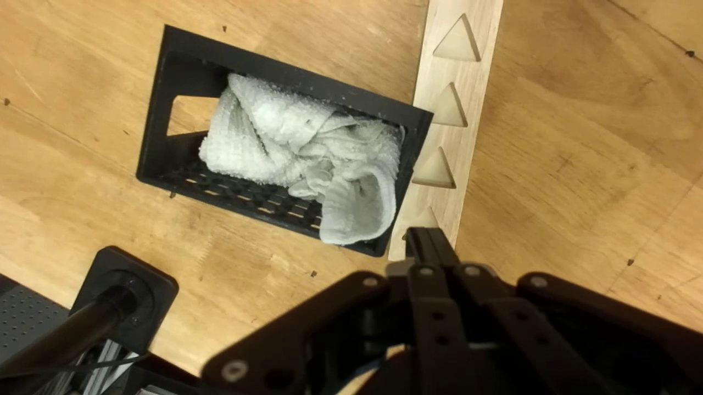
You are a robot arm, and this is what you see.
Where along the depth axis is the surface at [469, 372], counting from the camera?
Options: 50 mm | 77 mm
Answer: 77 mm
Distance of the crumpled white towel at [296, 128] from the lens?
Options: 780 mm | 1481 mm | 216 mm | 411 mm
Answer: 216 mm
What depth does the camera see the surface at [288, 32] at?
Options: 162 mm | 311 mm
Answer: 311 mm
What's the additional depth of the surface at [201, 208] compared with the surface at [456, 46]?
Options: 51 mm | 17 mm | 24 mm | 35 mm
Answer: 51 mm
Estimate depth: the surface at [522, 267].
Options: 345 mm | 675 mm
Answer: 345 mm
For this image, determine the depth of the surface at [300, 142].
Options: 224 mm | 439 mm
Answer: 224 mm
